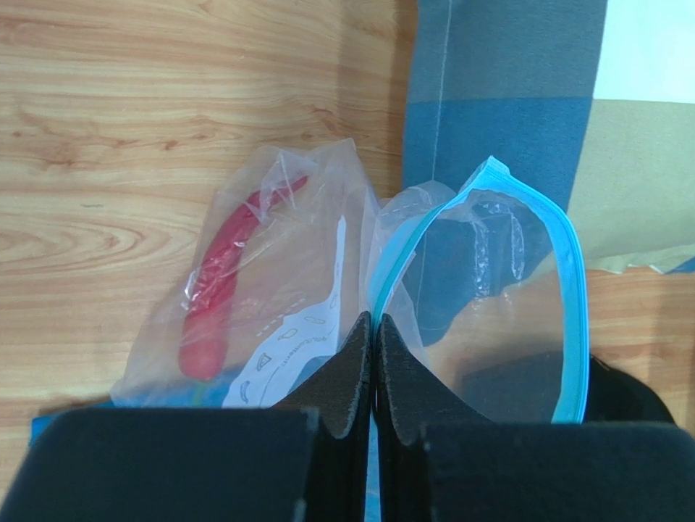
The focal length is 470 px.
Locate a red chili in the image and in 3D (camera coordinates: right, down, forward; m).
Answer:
[218, 283], at (-0.091, 0.016, 0.341)

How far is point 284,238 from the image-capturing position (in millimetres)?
345

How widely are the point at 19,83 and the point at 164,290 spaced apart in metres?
0.159

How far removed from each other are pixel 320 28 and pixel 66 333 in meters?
0.282

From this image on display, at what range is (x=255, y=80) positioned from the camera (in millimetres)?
346

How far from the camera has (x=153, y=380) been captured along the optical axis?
1.111ft

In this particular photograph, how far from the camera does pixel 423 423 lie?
71 millimetres

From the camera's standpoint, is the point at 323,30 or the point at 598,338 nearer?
the point at 323,30

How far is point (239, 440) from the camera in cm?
3.3

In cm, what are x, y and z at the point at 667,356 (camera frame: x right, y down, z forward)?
(32.4, 9.7, 45.2)

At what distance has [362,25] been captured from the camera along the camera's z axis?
1.182 feet

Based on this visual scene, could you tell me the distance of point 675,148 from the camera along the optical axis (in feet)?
0.861

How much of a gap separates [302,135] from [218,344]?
6.49 inches

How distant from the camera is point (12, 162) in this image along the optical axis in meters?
0.316

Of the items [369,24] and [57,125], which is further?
[369,24]

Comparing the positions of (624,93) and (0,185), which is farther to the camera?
(0,185)

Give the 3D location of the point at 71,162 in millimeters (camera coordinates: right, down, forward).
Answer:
(-183, -66, 324)

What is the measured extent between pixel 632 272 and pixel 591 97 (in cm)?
25.3
